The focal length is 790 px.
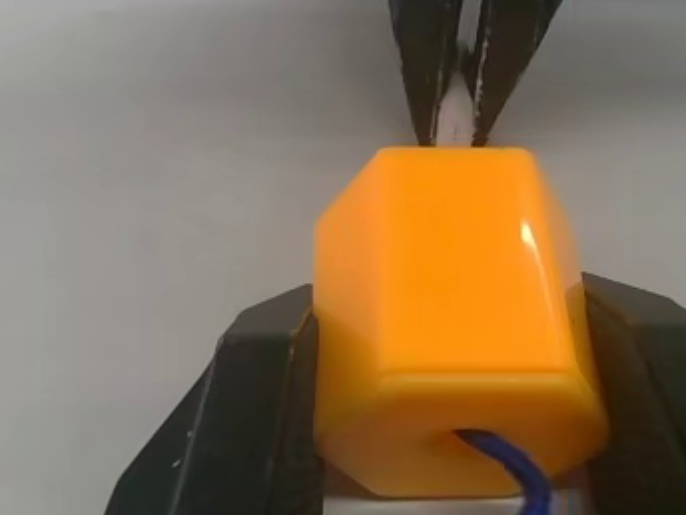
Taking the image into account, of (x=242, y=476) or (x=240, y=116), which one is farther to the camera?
(x=240, y=116)

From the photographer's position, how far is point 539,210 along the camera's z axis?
0.282 feet

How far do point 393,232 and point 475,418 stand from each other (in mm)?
21

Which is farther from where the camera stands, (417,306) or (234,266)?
(234,266)

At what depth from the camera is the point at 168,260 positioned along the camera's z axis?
118 millimetres

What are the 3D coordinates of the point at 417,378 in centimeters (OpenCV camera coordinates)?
(0.7, 1.1, 7.3)

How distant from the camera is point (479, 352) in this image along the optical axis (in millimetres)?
74

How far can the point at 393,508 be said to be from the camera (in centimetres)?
9.4

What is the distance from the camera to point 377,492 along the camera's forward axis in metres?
0.09

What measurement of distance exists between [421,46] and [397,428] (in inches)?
2.19

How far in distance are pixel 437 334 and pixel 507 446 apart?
0.01 meters

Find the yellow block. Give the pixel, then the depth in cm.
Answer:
[457,324], 7.6 cm

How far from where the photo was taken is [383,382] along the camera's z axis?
0.07 m

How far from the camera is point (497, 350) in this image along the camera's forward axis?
0.07m

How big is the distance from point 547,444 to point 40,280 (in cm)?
7.7

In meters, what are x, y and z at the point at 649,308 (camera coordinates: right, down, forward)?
(0.032, 0.005, 0.080)

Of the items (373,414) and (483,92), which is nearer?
(373,414)

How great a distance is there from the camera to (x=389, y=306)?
7.8 centimetres
